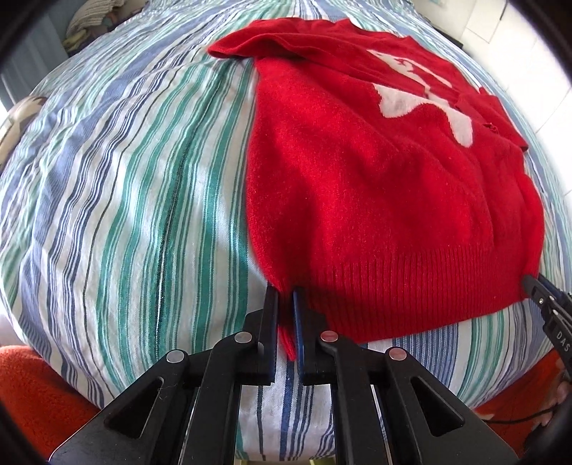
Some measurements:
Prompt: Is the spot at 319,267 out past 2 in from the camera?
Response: Yep.

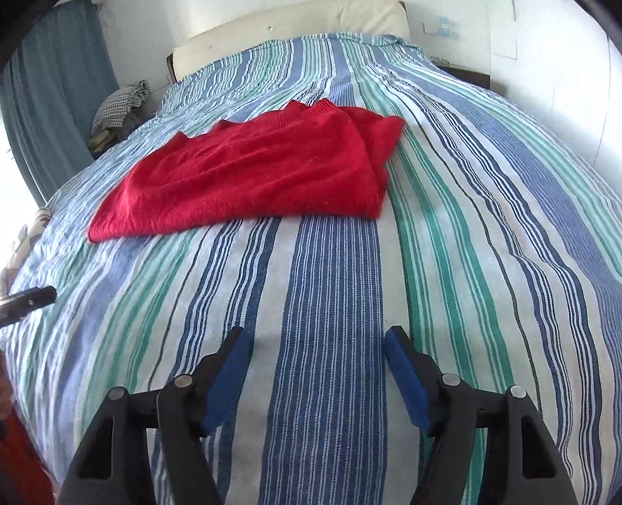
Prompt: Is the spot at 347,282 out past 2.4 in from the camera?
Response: Yep.

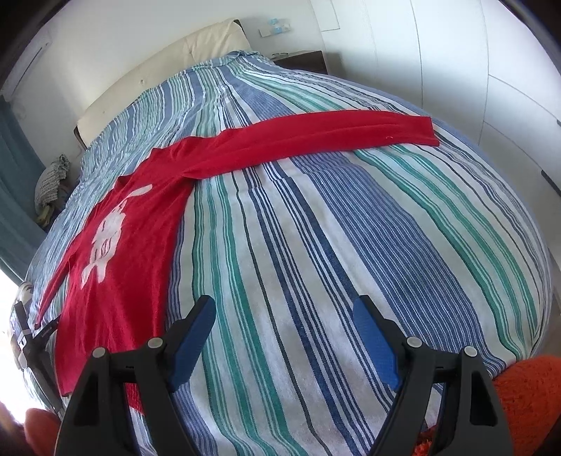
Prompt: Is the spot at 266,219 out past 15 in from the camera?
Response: Nope.

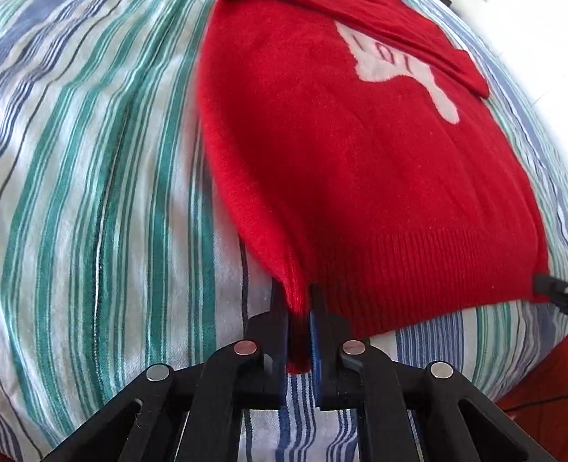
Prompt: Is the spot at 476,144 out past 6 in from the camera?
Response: Yep.

